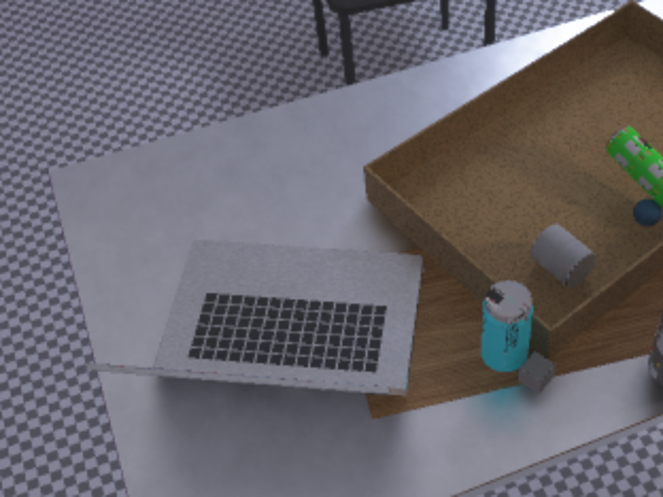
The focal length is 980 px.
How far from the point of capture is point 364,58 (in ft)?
9.639

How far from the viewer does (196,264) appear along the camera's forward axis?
1.478m

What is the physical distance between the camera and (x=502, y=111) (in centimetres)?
162.4

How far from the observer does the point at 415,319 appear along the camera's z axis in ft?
4.519

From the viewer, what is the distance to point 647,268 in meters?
1.356

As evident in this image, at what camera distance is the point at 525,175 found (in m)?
1.540

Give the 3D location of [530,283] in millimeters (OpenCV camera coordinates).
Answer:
(291, 51, 1407)

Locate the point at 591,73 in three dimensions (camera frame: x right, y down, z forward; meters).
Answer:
(0.453, -0.306, 1.673)

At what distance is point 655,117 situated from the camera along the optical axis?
1593 millimetres

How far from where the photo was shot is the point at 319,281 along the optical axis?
4.710 feet

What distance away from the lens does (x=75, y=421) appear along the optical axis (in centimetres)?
225.5
